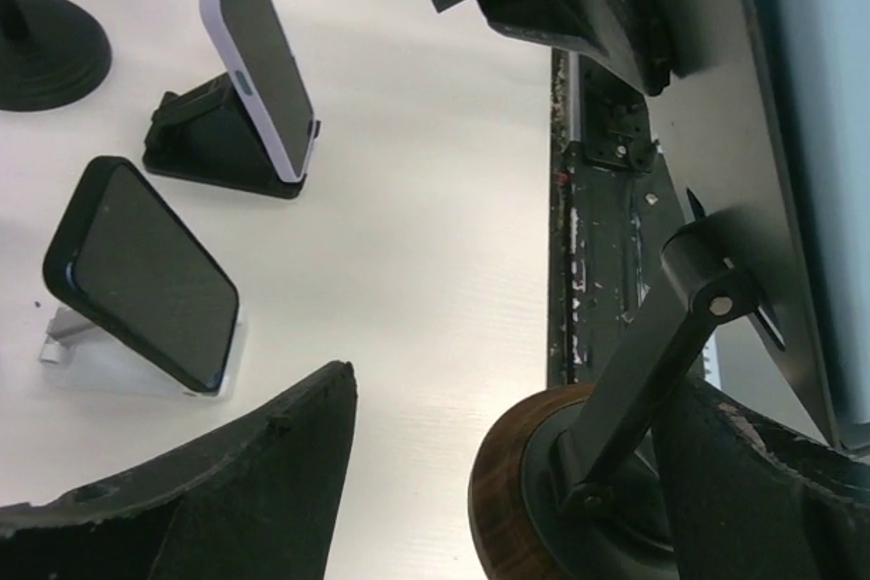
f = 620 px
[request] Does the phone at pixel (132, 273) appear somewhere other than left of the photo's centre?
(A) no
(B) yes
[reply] A
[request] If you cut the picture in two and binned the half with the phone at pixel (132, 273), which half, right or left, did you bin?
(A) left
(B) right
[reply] A
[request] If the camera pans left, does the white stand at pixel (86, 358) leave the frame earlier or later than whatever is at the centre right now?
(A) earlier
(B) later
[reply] B
